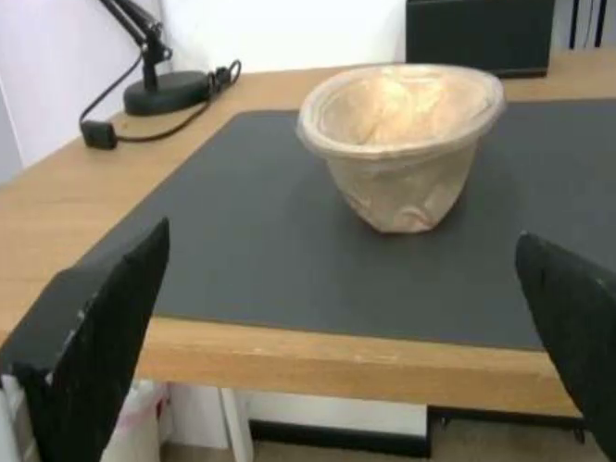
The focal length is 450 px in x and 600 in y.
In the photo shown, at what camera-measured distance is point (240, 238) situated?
370 mm

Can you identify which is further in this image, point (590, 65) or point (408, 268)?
point (590, 65)

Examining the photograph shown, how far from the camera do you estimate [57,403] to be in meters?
0.076

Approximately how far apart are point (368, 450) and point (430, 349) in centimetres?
105.7

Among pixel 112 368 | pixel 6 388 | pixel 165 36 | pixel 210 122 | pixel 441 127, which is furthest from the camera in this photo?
pixel 165 36

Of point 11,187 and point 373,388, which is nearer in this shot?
point 373,388

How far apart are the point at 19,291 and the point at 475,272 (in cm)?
34.2

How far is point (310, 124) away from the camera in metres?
0.316

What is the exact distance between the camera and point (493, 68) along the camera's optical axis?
0.642m

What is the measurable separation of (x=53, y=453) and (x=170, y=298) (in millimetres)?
248

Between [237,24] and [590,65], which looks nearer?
[590,65]

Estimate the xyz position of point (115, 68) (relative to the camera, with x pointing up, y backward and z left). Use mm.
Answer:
(249, -924, 395)

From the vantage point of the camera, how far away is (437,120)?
0.395m

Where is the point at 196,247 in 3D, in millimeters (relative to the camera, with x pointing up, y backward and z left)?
(-11, -368, 91)

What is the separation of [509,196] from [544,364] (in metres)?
0.161

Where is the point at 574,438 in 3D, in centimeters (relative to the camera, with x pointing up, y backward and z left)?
(-41.6, -117.6, -71.2)

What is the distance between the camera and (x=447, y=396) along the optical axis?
24.8 centimetres

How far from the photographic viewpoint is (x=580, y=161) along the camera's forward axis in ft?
1.330

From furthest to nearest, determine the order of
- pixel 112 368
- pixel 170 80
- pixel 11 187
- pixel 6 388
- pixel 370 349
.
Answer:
pixel 170 80 > pixel 11 187 > pixel 370 349 > pixel 112 368 > pixel 6 388

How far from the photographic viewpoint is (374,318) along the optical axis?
0.276m

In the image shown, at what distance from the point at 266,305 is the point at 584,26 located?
282.9cm

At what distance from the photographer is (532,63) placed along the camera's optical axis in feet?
2.062

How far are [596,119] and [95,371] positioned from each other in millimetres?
535
